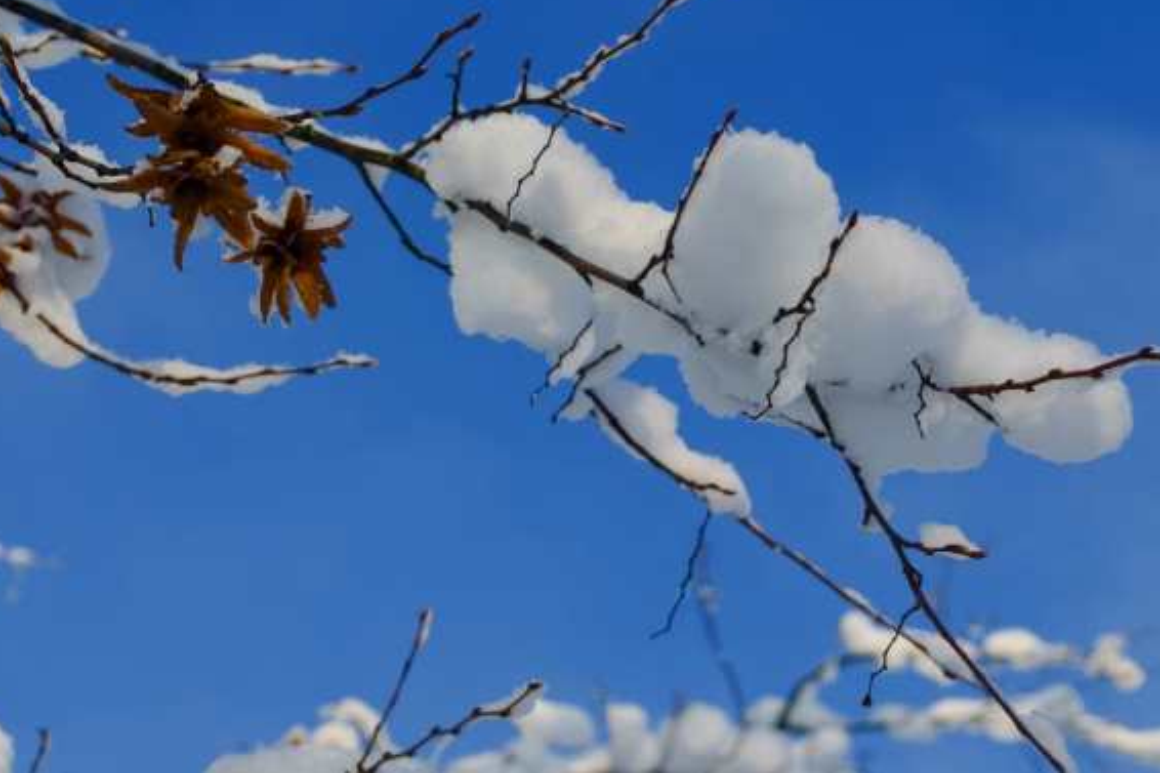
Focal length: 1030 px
What's the distance from my viewpoint to the twig at (773, 542)? Roughly is fine. Answer in a sentence. From the lens, the twig at (773, 542) is about 439 millimetres away.
What is the real-world size of the twig at (773, 542) at its longest? Roughly is fine. Answer in a sentence. In real life, the twig at (773, 542) is about 200 millimetres long.
How long do you think the snow crust at (747, 294) is? Roughly is fine. Answer in a sentence. The longest visible dimension of the snow crust at (747, 294) is 259 millimetres.
Report the point-to-point distance between the twig at (773, 542) and the snow crust at (747, 294). Roughly is fine. Answer in a sentence. From the twig at (773, 542) to the snow crust at (747, 294) it is 129 millimetres.
